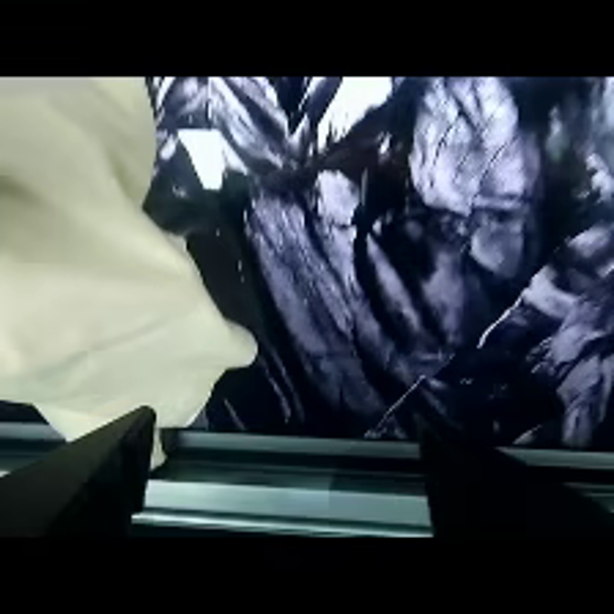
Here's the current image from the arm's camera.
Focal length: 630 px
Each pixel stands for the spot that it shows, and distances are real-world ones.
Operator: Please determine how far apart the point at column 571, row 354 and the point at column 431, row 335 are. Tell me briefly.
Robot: Best guess: 84 millimeters.
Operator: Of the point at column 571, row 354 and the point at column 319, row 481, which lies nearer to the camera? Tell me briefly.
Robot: The point at column 571, row 354, I think.
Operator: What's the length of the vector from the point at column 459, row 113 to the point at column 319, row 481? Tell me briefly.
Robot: Around 252 millimeters.
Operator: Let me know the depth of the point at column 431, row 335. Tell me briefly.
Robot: That's 392 millimeters.
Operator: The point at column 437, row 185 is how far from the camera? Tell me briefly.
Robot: That's 361 millimeters.
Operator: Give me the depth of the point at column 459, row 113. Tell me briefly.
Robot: About 348 millimeters.
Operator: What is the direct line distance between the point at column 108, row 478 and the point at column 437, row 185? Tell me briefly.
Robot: Around 291 millimeters, point to point.
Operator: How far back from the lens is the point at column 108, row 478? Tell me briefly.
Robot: 129 millimeters, roughly.
